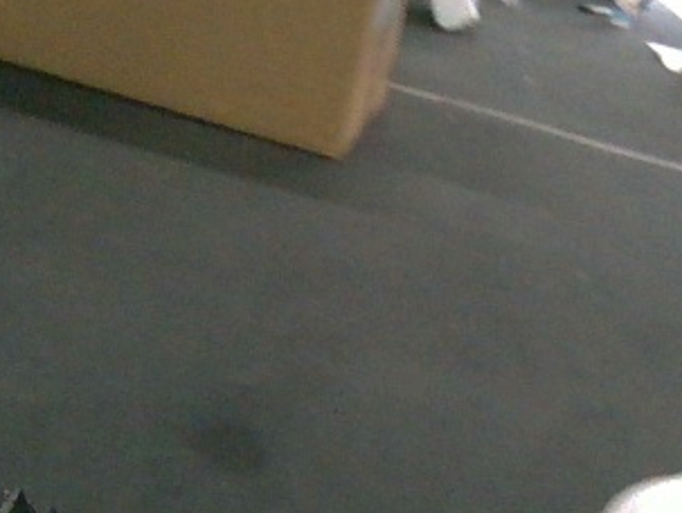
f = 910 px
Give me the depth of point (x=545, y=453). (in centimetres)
59.2 centimetres.
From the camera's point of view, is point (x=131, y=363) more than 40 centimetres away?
Yes.
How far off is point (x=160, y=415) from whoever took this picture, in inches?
21.2 inches.
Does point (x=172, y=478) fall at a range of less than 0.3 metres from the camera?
No.
